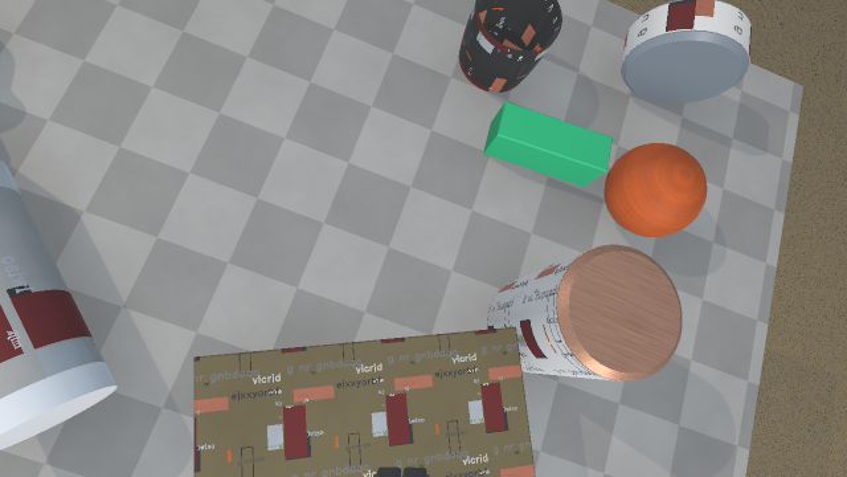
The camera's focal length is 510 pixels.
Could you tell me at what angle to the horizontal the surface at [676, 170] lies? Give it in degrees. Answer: 10
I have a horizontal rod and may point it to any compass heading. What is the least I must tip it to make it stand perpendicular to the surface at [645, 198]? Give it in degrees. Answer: 39
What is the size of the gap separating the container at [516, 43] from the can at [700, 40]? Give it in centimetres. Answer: 6
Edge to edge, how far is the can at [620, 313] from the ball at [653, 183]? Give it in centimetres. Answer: 6
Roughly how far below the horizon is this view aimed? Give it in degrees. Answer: 74
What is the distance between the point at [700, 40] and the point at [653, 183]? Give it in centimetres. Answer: 10
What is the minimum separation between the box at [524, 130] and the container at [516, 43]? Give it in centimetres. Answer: 2
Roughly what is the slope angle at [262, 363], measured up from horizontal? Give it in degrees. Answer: 0
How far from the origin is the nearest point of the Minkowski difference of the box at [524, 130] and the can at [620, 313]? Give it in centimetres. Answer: 8
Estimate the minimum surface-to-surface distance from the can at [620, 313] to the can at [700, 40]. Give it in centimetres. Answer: 17
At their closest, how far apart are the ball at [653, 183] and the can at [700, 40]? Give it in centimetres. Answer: 6
